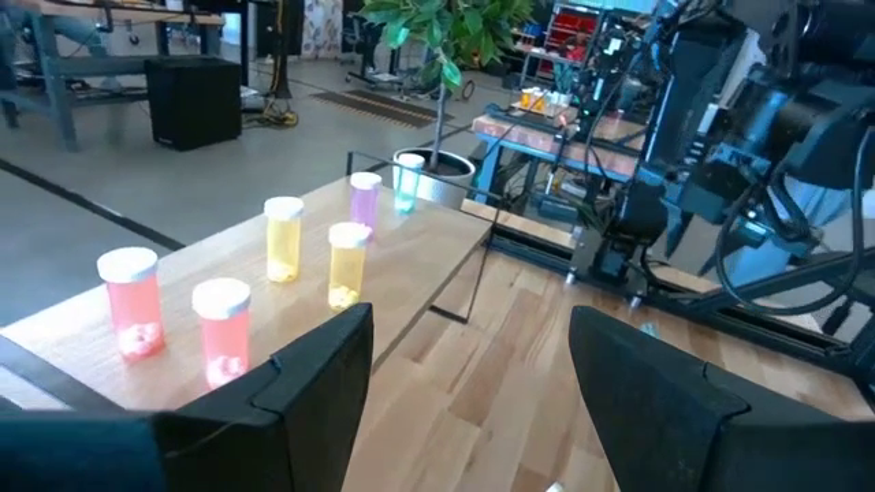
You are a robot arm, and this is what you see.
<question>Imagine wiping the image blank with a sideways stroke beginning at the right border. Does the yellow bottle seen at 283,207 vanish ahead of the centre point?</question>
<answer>no</answer>
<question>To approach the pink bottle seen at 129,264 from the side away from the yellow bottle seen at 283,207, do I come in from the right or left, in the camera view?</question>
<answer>left</answer>
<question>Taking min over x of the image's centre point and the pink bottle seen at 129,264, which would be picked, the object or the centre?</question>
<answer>the object</answer>
